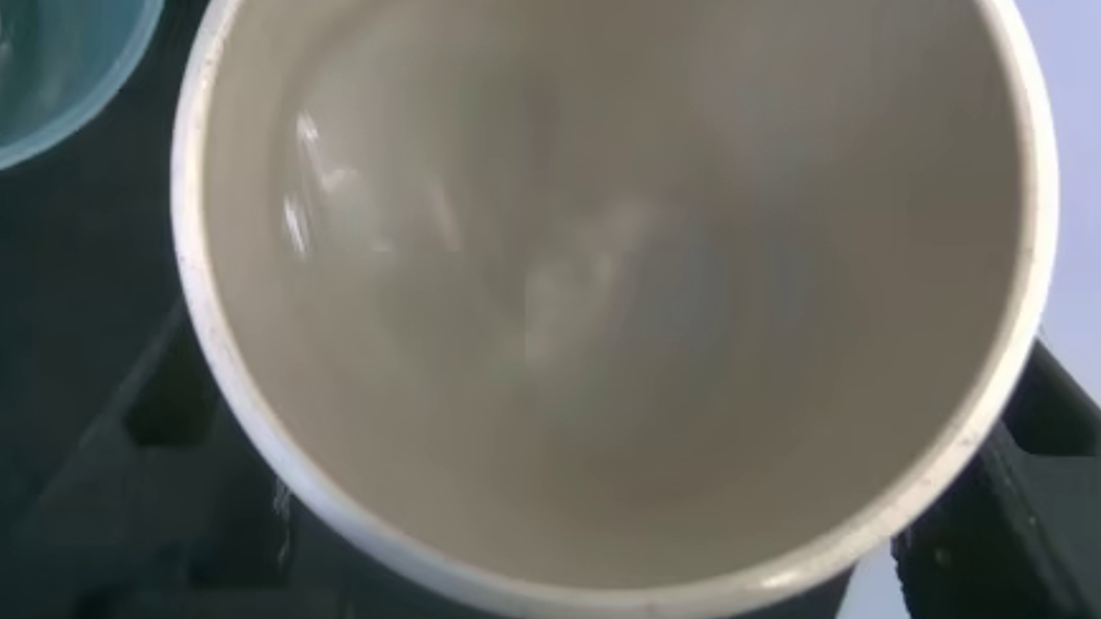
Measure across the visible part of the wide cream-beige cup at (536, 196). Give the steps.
True size ≈ 7.6 cm
Edges: (173, 196), (1056, 196)
Size in pixels = 1056 - 173 = 883 px
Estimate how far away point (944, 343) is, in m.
0.076
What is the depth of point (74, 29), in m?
0.160
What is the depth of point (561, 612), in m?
0.060
